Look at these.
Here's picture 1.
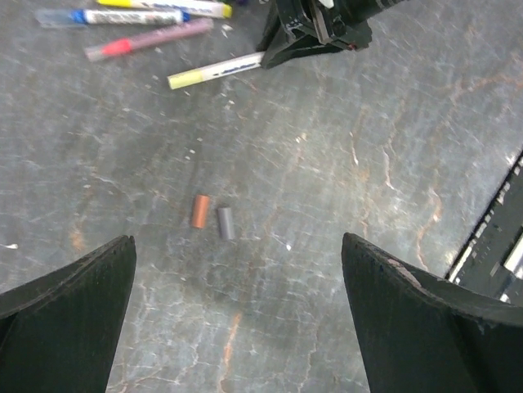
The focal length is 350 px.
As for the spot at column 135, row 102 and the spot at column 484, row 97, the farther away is the spot at column 484, row 97.
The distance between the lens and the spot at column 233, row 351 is 13.5 inches.
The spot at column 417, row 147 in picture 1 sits 14.8 inches from the camera.
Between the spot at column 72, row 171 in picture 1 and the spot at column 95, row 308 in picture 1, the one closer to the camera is the spot at column 95, row 308 in picture 1.
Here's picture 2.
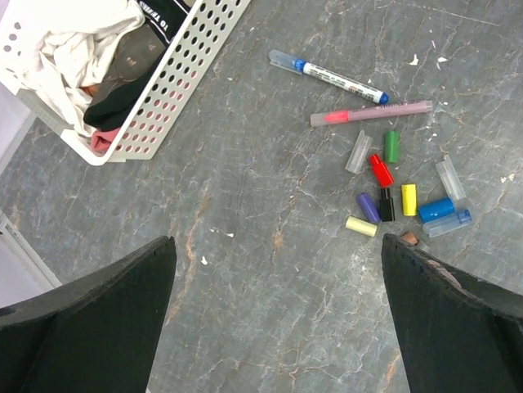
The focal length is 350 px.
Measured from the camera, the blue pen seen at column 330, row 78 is 14.1 inches away.
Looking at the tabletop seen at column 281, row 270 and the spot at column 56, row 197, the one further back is the spot at column 56, row 197.
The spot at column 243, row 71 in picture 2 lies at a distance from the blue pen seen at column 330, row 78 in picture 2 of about 4.0 inches.
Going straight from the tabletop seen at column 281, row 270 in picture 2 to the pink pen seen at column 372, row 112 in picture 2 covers 7.6 inches.
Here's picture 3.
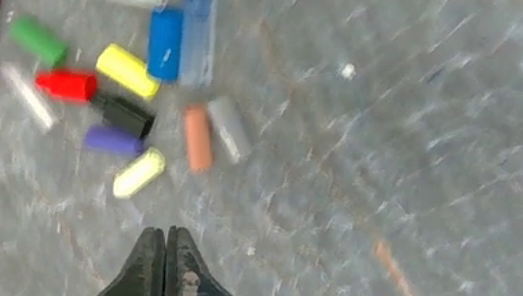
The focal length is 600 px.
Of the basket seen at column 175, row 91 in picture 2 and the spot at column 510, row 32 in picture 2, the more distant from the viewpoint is the basket seen at column 175, row 91 in picture 2.
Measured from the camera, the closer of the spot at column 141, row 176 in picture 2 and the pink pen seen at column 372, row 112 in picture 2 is the pink pen seen at column 372, row 112 in picture 2.
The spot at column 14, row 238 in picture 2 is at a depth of 21.2 inches.
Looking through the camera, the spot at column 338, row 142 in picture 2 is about 14.4 inches away.
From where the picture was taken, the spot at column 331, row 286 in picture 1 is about 14.2 inches away.
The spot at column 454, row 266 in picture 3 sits 10.7 inches from the camera.
